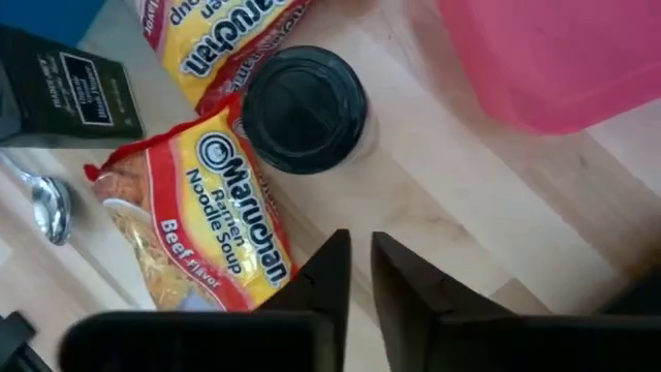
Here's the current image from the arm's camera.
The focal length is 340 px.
Operator: Compare the depth of the black lid at (308,107) and the pink tub at (563,56). Which is farther?
[A] the pink tub
[B] the black lid
Robot: [A] the pink tub
Operator: What's the depth of the beef noodle soup packet at (197,211) in this frame?
[A] 4.2 inches
[B] 2.2 inches
[C] 8.0 inches
Robot: [C] 8.0 inches
Operator: I'd like to know the width of the black lid at (308,107).
[A] 0.9 inches
[B] 1.6 inches
Robot: [B] 1.6 inches
